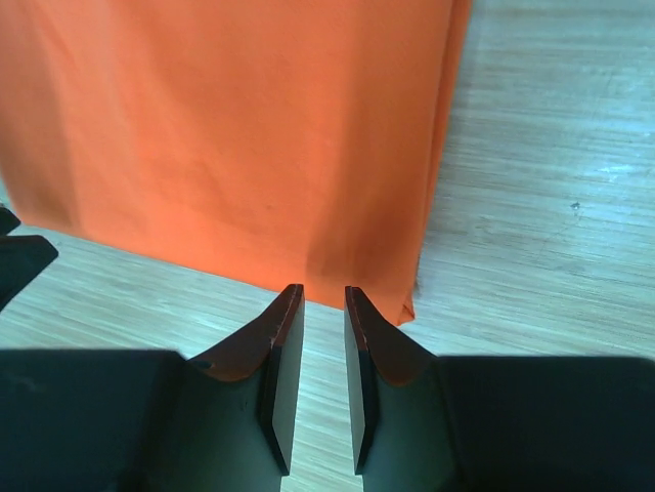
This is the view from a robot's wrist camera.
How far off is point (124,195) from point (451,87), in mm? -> Approximately 147mm.
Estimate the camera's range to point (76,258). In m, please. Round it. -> It's 0.25m away.
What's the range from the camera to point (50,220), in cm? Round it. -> The depth is 21cm.
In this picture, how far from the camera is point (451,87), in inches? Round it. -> It's 5in away.
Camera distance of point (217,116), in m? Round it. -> Close to 0.15m.
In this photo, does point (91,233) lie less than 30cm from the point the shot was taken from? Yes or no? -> Yes
